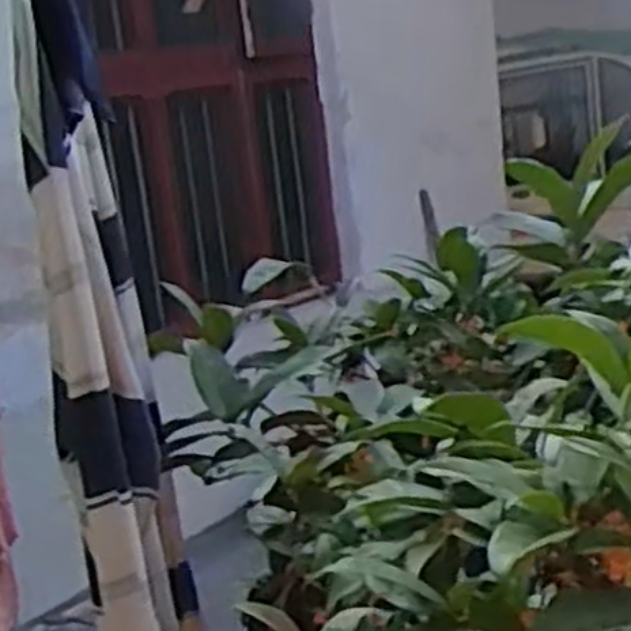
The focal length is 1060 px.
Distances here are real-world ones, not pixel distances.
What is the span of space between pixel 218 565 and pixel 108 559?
17.33 inches

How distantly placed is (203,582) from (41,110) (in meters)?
0.596

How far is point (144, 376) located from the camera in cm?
97.8

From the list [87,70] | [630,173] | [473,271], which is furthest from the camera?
[473,271]

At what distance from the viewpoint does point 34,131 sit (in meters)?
0.581

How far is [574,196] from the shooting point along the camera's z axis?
3.125ft

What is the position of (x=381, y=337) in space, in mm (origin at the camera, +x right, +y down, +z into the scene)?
(68, 24, 1098)

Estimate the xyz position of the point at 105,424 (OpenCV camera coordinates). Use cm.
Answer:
(-12.3, 6.4, 60.9)

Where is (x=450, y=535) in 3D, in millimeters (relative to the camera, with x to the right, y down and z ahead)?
(60, 97, 466)

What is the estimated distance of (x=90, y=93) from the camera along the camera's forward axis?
0.692 metres

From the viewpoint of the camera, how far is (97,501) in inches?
24.31

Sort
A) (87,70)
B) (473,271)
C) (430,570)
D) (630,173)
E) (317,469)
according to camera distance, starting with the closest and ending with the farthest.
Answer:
(430,570), (87,70), (317,469), (630,173), (473,271)

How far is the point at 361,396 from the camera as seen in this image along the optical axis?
3.181ft

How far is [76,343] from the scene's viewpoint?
0.595 meters

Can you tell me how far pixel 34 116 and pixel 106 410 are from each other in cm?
16.9

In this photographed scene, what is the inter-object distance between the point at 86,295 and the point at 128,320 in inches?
14.21

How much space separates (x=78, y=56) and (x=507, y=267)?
537 mm

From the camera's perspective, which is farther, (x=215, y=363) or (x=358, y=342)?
(x=358, y=342)

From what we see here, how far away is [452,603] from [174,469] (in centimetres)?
57.3

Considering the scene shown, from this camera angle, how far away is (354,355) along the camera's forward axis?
1085 mm

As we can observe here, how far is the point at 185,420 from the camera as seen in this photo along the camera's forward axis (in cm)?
101.7

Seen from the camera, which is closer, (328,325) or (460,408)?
(460,408)
